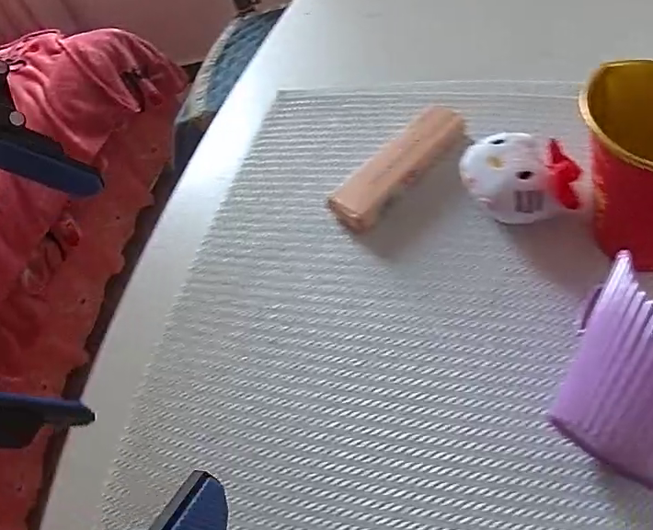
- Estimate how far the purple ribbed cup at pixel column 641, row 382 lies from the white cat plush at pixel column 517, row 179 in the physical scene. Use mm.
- 123 millimetres
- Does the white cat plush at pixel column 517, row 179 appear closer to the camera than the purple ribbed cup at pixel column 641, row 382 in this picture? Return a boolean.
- false
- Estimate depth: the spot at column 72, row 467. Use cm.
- 27.8 centimetres
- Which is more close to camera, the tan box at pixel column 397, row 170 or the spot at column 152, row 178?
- the tan box at pixel column 397, row 170
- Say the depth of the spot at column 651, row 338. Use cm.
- 14.5 centimetres
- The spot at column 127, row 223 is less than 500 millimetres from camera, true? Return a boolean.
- false
